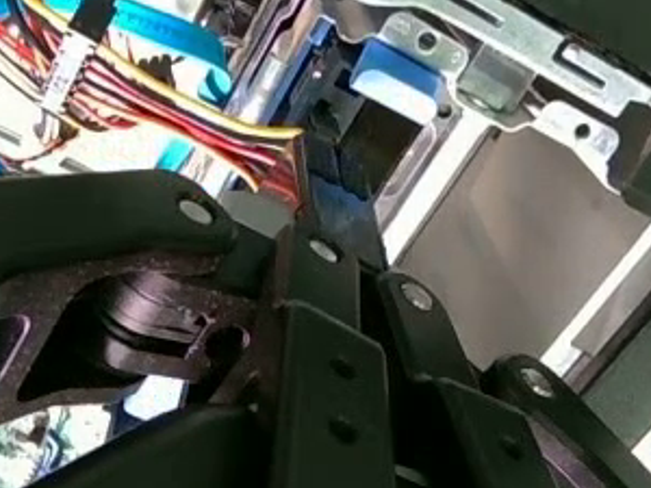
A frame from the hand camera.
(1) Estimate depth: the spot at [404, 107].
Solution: 16.3 cm.
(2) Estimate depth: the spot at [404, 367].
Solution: 11.3 cm.
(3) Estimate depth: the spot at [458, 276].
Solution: 30.0 cm.
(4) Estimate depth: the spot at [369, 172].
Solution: 17.7 cm.
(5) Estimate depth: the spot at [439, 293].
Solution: 30.7 cm.
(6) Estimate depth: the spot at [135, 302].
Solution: 10.9 cm.
